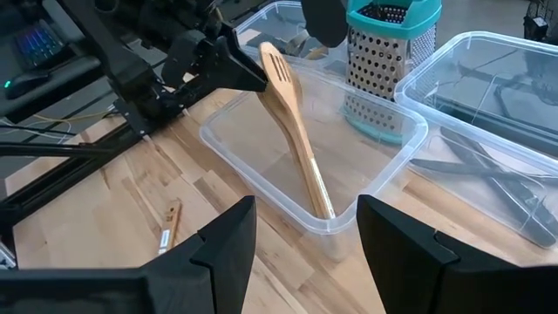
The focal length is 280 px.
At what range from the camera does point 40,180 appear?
60.8 centimetres

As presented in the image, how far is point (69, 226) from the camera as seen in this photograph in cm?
53.2

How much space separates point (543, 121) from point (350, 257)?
0.35 metres

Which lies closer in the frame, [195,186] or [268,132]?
[195,186]

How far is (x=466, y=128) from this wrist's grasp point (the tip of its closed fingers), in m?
0.27

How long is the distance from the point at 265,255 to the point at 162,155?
0.34 metres

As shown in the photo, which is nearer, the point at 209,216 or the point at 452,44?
the point at 452,44

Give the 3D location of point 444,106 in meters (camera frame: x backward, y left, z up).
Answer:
(-0.495, -0.283, 0.089)

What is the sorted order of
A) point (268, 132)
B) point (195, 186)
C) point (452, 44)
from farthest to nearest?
point (268, 132) > point (195, 186) > point (452, 44)

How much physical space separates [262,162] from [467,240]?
34.2 centimetres

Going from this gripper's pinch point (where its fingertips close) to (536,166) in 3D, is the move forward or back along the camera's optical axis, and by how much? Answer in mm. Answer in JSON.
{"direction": "forward", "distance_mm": 157}

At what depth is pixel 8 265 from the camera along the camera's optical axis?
0.50 metres

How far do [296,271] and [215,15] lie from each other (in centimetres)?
34.6

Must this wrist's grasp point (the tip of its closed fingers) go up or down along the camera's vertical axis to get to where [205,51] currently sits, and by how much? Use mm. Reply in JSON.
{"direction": "up", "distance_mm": 130}

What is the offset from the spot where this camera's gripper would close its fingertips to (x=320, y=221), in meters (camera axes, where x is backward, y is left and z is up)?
(-0.159, -0.024, -0.042)

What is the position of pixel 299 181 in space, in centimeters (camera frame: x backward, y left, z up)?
(-48.7, -2.6, -4.2)

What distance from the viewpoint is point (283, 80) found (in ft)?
1.36

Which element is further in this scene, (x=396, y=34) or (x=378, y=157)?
(x=378, y=157)

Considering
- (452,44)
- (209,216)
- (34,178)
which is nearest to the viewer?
(452,44)

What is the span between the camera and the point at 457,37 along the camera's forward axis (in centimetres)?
39.7

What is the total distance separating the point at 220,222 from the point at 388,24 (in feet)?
1.21

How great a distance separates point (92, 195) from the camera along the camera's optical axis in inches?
22.58

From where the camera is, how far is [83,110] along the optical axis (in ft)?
7.59

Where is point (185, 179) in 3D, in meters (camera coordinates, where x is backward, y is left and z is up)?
(-0.547, 0.192, -0.043)

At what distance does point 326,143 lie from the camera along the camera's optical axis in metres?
0.53

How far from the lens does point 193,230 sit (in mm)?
468

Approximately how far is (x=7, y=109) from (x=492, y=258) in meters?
1.12
